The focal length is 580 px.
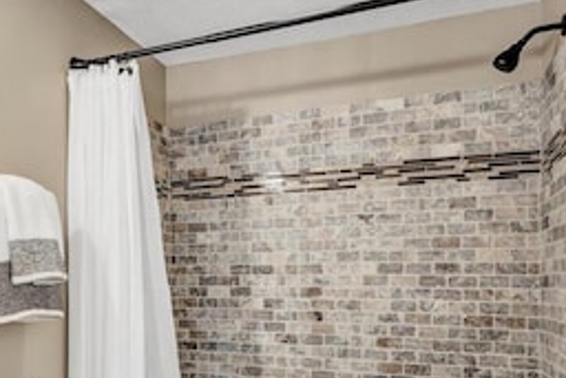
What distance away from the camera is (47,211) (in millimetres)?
1771

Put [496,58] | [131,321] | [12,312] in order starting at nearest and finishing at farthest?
[12,312] → [131,321] → [496,58]

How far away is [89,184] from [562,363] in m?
1.81

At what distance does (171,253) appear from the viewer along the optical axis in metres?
3.03

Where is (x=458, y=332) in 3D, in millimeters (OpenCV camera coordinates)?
(730, 640, 2681)

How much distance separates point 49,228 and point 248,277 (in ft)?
4.37

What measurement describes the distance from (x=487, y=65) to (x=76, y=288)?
198cm

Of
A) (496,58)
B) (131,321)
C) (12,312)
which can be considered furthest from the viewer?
(496,58)

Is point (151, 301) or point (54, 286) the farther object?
point (151, 301)

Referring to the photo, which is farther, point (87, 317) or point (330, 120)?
point (330, 120)

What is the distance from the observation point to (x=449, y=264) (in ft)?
8.98

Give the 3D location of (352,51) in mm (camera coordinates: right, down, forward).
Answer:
(281, -616, 2986)

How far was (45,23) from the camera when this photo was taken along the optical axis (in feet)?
6.99

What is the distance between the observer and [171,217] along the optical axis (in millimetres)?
3043

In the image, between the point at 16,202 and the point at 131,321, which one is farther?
the point at 131,321

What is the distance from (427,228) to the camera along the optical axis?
278cm

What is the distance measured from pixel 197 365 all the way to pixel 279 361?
1.42 ft

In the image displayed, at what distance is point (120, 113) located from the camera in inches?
86.0

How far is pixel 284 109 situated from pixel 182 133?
543 millimetres

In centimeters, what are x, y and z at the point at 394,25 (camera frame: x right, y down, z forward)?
(45, -71, 294)

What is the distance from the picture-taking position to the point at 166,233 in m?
3.03

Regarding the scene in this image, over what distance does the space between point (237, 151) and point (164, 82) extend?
0.56 m

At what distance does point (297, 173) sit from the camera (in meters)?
2.94
